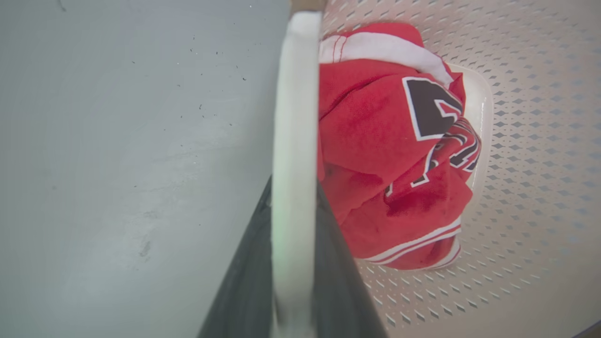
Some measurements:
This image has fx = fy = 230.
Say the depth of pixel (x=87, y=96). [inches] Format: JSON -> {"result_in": 9.1}
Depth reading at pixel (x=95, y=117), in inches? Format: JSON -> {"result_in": 9.3}
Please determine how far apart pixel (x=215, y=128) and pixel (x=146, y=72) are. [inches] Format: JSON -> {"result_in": 3.6}
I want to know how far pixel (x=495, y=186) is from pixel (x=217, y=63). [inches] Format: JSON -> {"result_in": 14.5}
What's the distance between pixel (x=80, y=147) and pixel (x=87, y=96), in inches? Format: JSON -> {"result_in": 2.1}
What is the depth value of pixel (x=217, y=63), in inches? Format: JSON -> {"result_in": 9.7}
